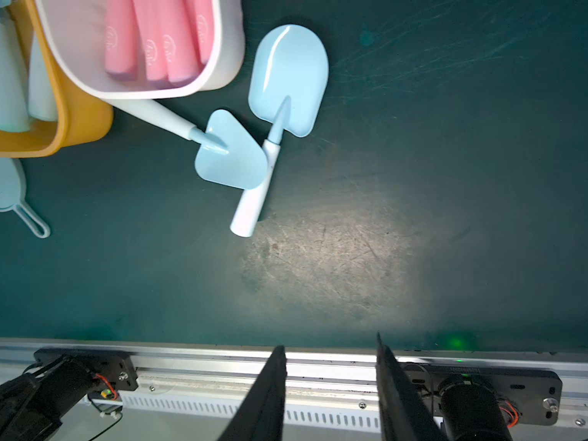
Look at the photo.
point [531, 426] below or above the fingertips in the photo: below
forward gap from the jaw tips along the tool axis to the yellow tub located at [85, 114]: 22.0 centimetres
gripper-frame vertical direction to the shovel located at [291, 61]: up
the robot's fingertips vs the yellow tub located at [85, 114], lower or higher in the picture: lower
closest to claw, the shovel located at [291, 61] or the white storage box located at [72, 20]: the shovel
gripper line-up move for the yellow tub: 25.0 centimetres to the left, 5.9 centimetres up
